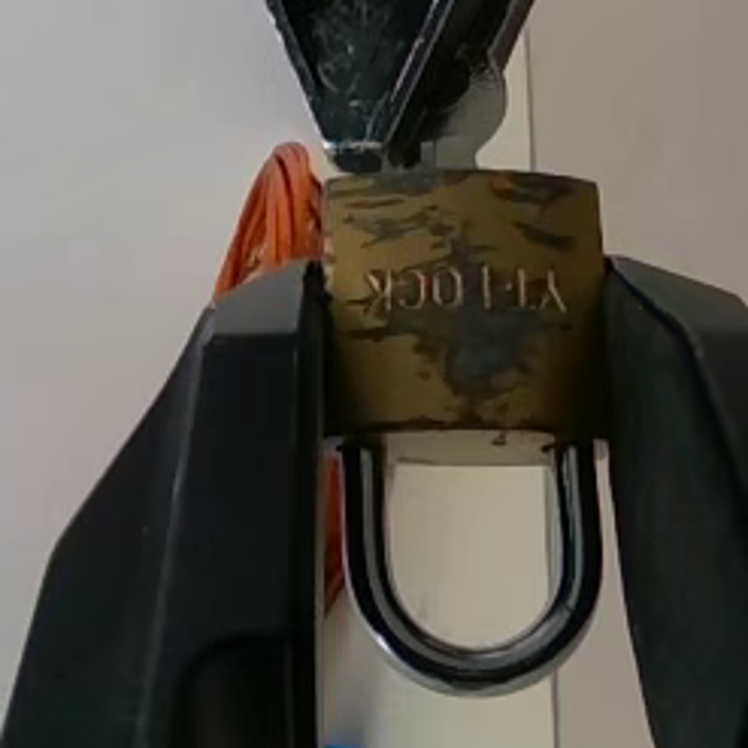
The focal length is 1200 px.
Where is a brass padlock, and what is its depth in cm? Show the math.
Position in the image: (467, 301)
Edge pixels: (330, 301), (600, 307)
Size in pixels = √((600 − 330)² + (307 − 301)²) = 270 px
Actual size ≈ 2.1 cm
Distance from the camera = focal length × actual size / size in pixels = 1200 × 2.1 / 270 = 9.3 cm
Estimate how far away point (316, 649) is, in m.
0.064
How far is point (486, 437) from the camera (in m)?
0.092
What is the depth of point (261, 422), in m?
0.073
